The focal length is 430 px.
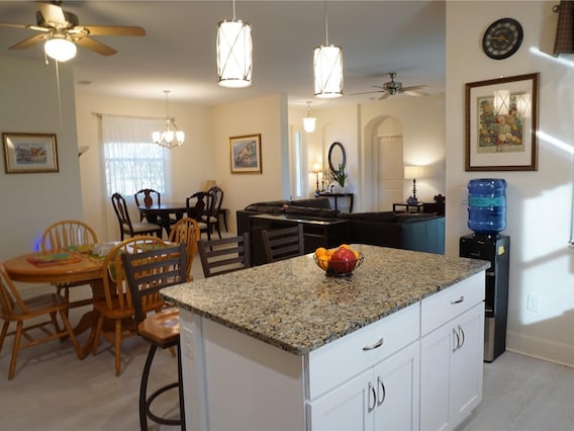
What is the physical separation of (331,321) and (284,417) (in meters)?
0.33

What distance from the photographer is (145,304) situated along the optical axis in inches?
112

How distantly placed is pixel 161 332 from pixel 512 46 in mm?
2812

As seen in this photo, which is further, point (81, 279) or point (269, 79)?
point (269, 79)

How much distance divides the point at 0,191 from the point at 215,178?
4529mm

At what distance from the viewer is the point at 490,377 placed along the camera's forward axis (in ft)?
8.69

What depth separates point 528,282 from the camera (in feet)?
9.63

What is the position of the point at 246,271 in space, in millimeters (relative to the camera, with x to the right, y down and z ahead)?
(-202, 278, 2132)

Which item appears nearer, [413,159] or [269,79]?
[269,79]

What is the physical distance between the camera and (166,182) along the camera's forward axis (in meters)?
8.19

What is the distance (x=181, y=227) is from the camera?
3788 mm

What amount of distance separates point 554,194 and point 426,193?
5.55 metres

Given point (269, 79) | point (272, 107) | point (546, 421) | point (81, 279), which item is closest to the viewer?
point (546, 421)

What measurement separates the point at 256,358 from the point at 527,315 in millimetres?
2372

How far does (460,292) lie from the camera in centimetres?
194

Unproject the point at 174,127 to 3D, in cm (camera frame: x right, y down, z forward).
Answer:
(-214, -167, 824)

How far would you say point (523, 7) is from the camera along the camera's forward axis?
2773 mm

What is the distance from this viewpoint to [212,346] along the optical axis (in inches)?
62.3

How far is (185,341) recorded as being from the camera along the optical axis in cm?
170

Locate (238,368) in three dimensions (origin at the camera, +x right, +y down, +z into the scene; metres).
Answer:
(-0.16, 0.53, 1.48)

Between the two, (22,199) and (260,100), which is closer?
(22,199)

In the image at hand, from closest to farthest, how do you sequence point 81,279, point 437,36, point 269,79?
point 81,279 → point 437,36 → point 269,79

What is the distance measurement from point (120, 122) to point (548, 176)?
685 centimetres
